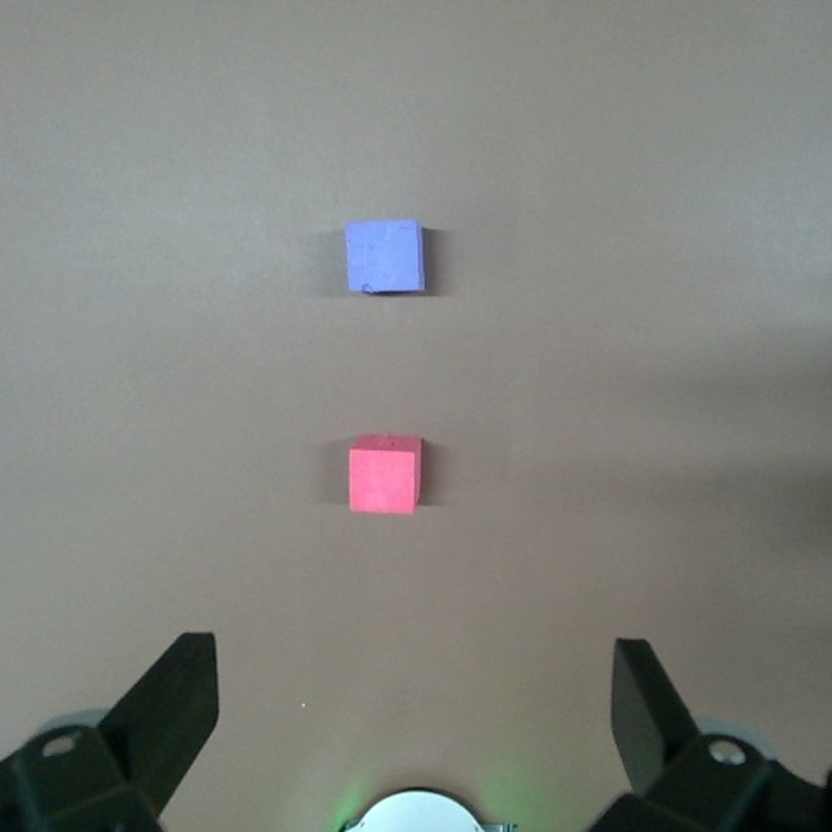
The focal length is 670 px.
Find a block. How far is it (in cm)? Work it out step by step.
Pixel: (385, 463)
Edge pixels: (349, 474), (420, 474)
Size in pixels = 420 - 349 = 71 px
Actual size ≈ 6.5 cm
Distance from the camera = focal length * actual size / size in pixels = 670 * 6.5 / 71 = 61.3 cm
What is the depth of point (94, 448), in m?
0.677
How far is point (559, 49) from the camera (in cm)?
59.2
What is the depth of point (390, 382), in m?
0.654
